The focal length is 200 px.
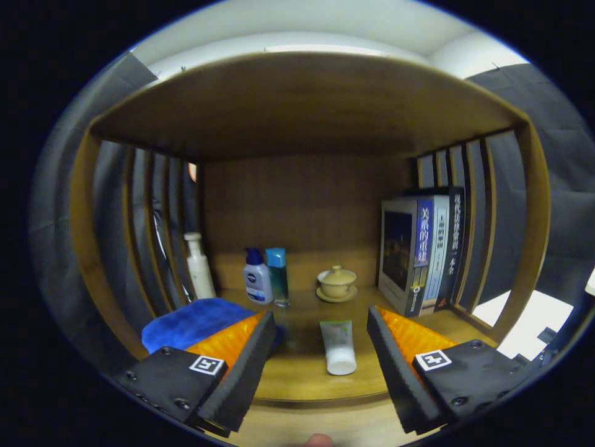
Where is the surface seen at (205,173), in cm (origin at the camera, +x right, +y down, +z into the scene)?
(-23.2, -14.1, 44.6)

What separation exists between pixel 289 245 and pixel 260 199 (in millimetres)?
138

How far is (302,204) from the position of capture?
1.475 feet

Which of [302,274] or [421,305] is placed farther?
[302,274]

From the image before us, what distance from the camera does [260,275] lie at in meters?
0.392

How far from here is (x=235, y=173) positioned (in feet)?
1.456

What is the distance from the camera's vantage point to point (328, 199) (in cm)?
44.6

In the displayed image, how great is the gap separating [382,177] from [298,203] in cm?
21.2

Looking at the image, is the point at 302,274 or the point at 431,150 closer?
the point at 431,150

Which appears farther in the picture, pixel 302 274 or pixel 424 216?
pixel 302 274

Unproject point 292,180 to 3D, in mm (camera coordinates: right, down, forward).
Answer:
(-12, -110, 443)

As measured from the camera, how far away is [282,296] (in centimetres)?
38.2

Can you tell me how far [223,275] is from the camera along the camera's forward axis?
1.572 feet

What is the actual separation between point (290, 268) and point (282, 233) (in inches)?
3.86

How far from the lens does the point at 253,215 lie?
0.456 m

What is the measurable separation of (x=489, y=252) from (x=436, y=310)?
16.1 cm

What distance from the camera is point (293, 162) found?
43.6 cm

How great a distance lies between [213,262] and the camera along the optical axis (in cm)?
47.4

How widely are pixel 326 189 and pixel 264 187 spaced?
141mm

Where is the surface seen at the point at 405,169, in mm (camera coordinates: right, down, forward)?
(260, -153, 420)

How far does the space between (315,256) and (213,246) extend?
0.835ft
